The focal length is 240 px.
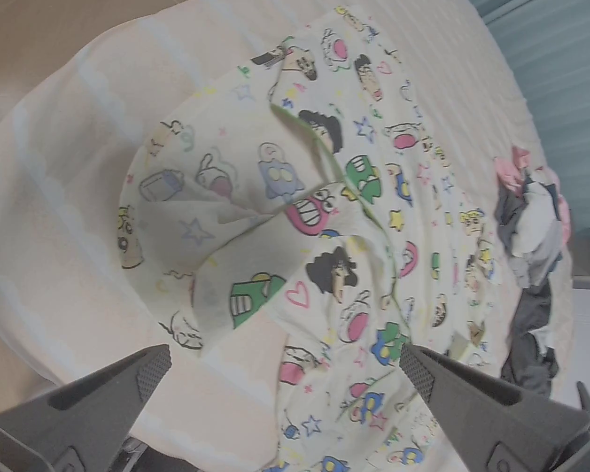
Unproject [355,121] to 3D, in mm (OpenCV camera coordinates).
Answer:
(63, -117, 232)

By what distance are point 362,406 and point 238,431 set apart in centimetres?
15.0

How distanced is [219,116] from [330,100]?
11.1 centimetres

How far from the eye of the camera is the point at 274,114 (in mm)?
213

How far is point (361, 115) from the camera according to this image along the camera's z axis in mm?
235

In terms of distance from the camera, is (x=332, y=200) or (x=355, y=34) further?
(x=355, y=34)

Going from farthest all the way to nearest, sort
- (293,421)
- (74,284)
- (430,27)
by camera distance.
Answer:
1. (430,27)
2. (293,421)
3. (74,284)

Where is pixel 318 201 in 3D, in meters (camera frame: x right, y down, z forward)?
(0.020, -0.028, 0.200)

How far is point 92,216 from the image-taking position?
0.143 meters

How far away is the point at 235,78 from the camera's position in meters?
0.195

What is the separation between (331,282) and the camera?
0.224m

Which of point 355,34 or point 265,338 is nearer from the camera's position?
point 265,338

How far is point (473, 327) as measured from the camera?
0.330m

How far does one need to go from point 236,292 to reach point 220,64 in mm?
203

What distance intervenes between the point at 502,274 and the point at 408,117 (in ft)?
1.370

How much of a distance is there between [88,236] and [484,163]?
61.3 centimetres

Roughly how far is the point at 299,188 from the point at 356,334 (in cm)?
16.1

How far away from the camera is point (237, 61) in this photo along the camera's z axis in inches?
7.82

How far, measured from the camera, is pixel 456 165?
0.353 m

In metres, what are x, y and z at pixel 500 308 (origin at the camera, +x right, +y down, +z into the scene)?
(0.458, 0.163, 0.436)

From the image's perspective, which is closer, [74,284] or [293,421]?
[74,284]

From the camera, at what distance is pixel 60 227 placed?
13.2cm

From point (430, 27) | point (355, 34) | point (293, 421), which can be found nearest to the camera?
point (293, 421)
